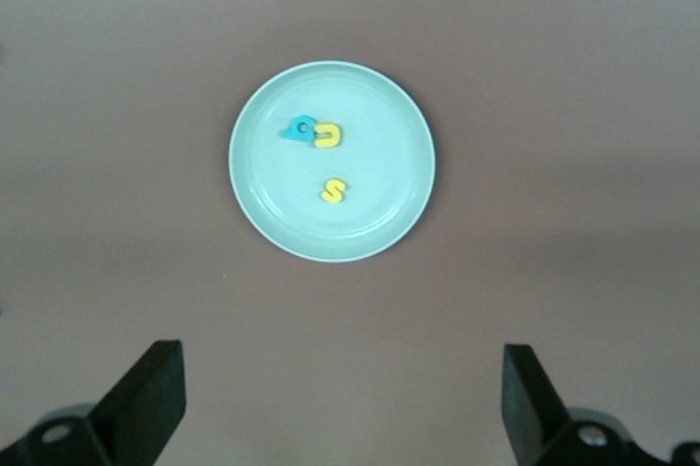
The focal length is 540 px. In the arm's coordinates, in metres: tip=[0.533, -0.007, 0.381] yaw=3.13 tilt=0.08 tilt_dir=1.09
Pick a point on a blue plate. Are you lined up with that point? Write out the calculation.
Blue plate: at (382, 157)
Going straight down, the gripper lands at: (383, 147)
Offset right in the image ≈ -0.001 m
Offset up in the image ≈ -0.010 m
Image right, in the arm's axes = (cos(yaw), sin(yaw)) = (cos(3.13), sin(3.13)) = (-1.000, 0.012)
Image up, in the arm's axes = (-sin(yaw), cos(yaw)) = (-0.012, -1.000)
Move = offset right × image right + offset up × image up = -0.001 × (-1.000, 0.012) + (-0.010) × (-0.012, -1.000) = (0.001, 0.010) m
Goal = tip + move = (0.533, -0.007) + (0.001, 0.010) = (0.534, 0.003) m
Length of the move = √(0.001² + 0.010²) = 0.010 m
Lined up (within 0.02 m)? 0.010 < 0.02, so yes
